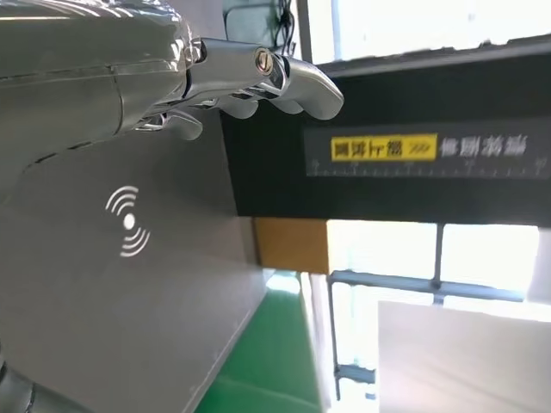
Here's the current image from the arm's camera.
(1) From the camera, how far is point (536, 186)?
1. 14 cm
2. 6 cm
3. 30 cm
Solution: 3. 30 cm
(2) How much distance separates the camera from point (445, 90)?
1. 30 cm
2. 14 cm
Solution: 1. 30 cm
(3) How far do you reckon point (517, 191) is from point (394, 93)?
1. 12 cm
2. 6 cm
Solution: 1. 12 cm
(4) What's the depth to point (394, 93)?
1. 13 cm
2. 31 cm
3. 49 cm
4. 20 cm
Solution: 2. 31 cm
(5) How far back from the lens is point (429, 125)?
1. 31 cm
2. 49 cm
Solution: 1. 31 cm
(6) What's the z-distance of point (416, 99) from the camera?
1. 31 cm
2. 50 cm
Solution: 1. 31 cm
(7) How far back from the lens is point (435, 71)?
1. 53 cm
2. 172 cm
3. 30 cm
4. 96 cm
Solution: 3. 30 cm
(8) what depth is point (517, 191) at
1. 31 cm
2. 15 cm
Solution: 1. 31 cm
